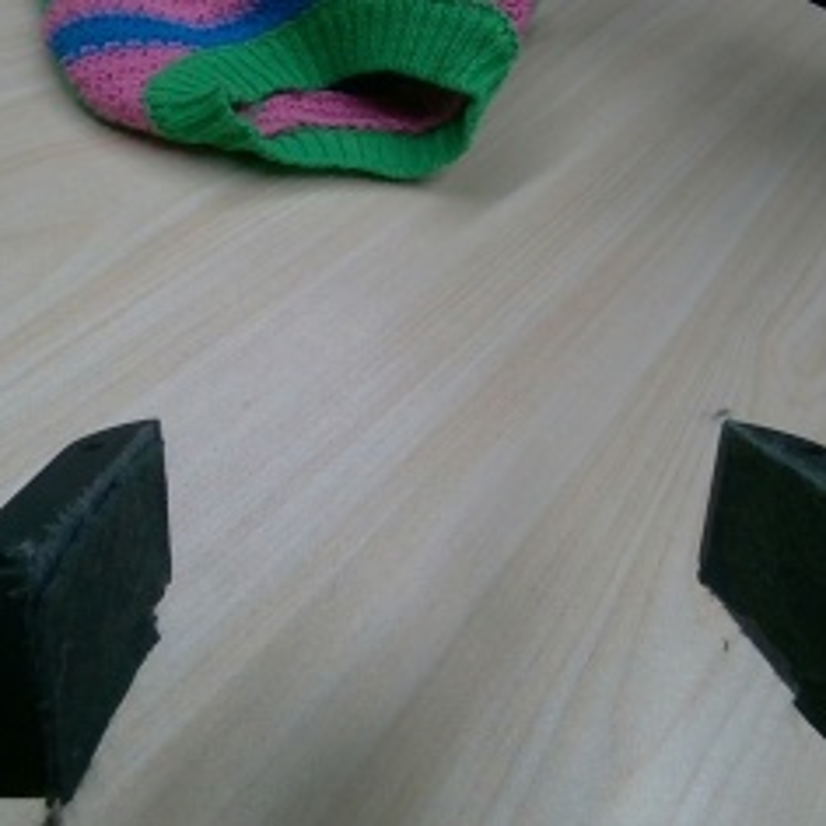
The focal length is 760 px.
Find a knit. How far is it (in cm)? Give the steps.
Location: (306, 82)
Edge pixels: (75, 89), (495, 89)
Apparent size = 495 - 75 = 420 px
Actual size ~ 11.7 cm
Distance from the camera = focal length * actual size / apparent size = 760 * 11.7 / 420 = 21.2 cm
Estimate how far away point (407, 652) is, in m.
0.14
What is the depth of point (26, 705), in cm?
6.4
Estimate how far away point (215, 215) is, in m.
0.20
